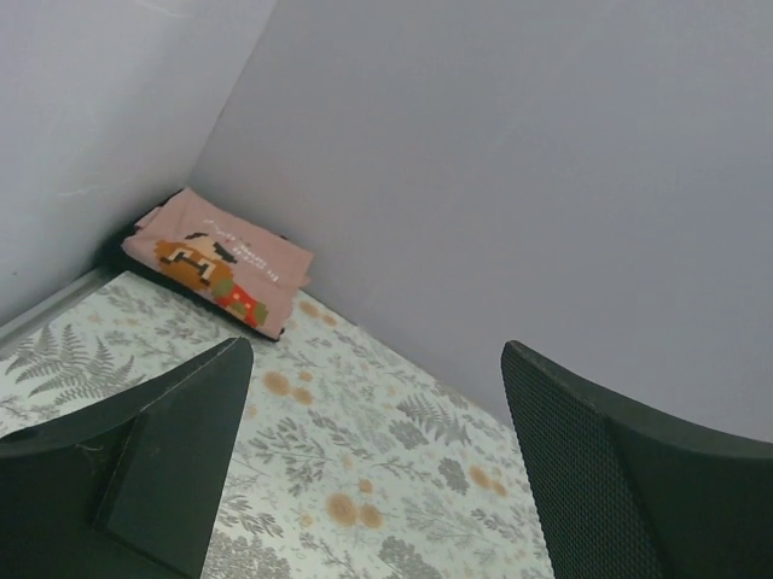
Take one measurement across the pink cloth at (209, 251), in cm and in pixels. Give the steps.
True span ≈ 23.3 cm
Opposite edges: (142, 217), (292, 295)
Span in pixels = √((292 - 142)² + (295 - 217)²) = 169 px
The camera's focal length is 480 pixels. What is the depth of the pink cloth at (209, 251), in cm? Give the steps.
Depth = focal length · true span / span in pixels = 480 · 23.3 / 169 = 66.2 cm
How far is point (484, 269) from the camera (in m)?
0.81
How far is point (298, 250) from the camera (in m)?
0.79
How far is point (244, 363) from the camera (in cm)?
14.8
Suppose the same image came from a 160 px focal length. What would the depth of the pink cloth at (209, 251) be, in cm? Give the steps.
Depth = focal length · true span / span in pixels = 160 · 23.3 / 169 = 22.1 cm
